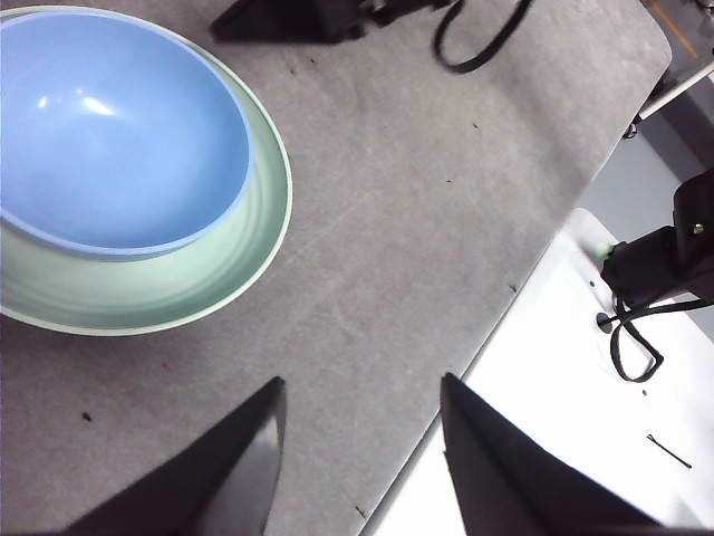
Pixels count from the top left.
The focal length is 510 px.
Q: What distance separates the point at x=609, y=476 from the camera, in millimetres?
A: 404 millimetres
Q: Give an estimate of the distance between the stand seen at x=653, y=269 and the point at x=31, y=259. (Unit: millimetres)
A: 459 millimetres
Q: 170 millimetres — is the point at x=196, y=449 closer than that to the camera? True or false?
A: true
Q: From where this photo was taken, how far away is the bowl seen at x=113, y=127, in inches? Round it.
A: 11 inches
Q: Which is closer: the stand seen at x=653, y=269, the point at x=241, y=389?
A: the point at x=241, y=389
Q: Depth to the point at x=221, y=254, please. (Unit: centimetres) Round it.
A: 28 centimetres
